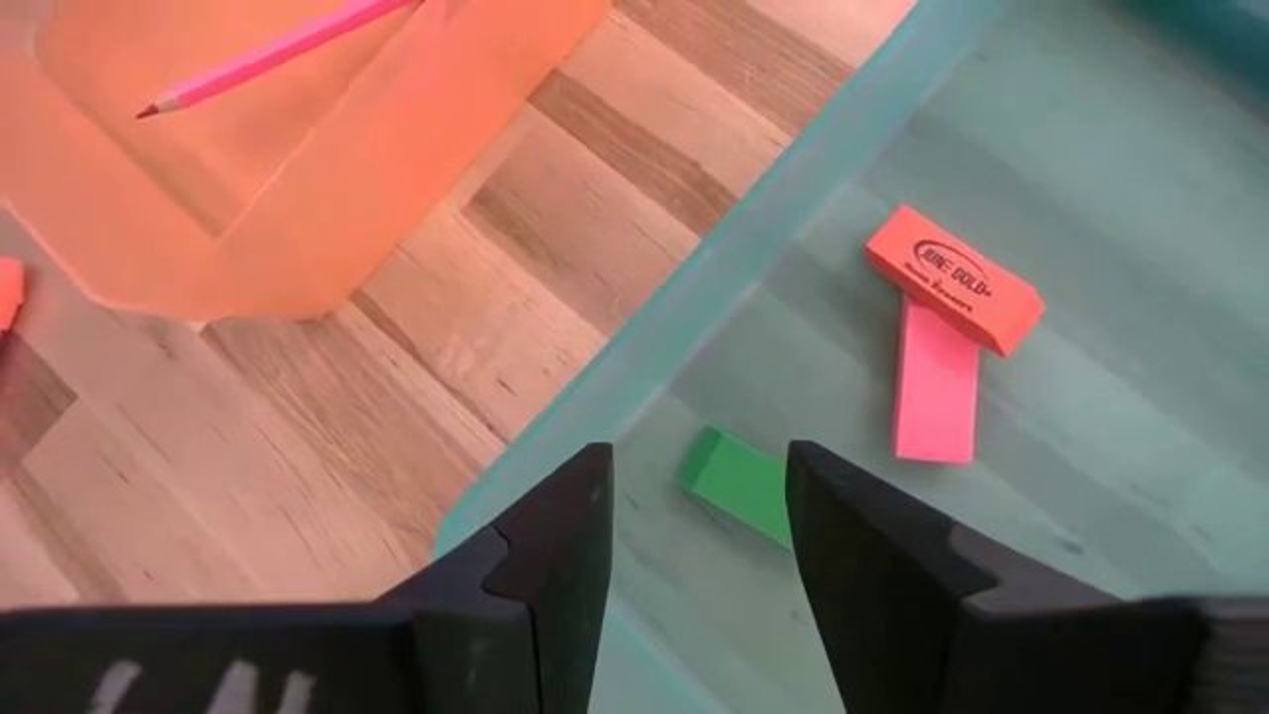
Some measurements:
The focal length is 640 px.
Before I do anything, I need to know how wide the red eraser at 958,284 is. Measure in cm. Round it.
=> 2 cm.
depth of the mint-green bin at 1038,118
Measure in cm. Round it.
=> 20 cm.
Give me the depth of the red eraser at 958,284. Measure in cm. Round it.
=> 18 cm.
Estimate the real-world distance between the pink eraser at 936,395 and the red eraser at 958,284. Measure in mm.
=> 32 mm.
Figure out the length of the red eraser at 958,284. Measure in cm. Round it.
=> 5 cm.
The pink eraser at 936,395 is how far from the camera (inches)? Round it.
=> 7 in.
